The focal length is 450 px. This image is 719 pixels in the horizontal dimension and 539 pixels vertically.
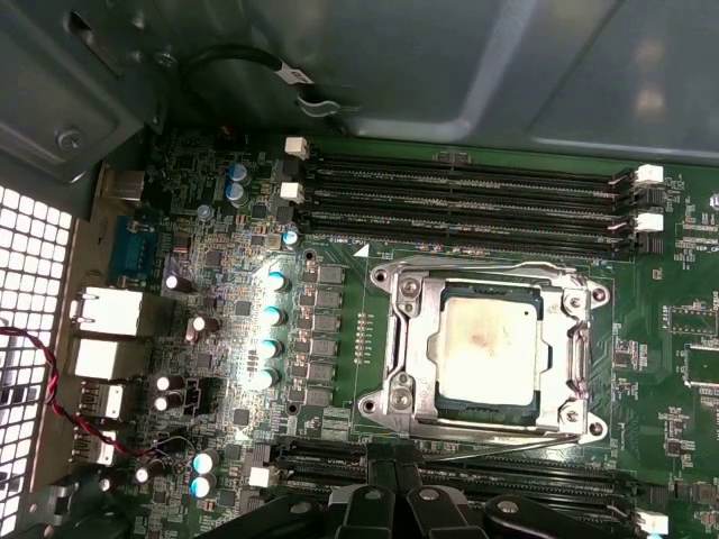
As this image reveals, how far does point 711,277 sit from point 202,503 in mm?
238

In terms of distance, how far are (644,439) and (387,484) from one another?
0.13 m

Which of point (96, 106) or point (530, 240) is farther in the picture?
point (530, 240)

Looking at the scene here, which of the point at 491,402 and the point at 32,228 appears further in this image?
the point at 491,402

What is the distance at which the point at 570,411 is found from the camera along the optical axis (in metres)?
0.18

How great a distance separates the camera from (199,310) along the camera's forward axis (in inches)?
7.71

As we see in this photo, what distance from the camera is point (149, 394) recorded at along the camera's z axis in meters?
0.19

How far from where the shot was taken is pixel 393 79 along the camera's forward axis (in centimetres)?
16.6

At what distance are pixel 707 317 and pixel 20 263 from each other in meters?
0.26

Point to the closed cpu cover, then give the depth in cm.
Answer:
[489, 348], 18.2 cm

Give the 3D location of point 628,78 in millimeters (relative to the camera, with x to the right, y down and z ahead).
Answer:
(90, -66, 146)

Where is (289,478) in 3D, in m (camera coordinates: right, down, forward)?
(-0.028, 0.082, 0.178)

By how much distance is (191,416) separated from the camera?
0.589 ft

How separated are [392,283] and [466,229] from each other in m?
0.04

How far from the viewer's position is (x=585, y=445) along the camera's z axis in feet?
0.60

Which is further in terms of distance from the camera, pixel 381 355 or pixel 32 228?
pixel 381 355

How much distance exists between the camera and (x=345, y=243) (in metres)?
0.20

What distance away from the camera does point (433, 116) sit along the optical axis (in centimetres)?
18.9
